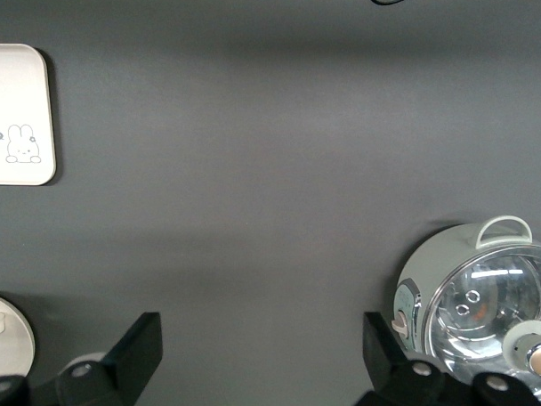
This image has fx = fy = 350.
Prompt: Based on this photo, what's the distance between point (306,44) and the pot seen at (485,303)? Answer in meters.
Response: approx. 0.456 m

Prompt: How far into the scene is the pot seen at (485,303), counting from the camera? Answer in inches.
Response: approx. 18.2 in

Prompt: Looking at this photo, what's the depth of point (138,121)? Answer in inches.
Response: approx. 22.2 in

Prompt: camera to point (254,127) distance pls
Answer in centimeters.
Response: approx. 55.6 cm

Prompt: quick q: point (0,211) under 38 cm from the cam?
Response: no

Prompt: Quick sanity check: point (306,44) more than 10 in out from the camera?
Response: yes

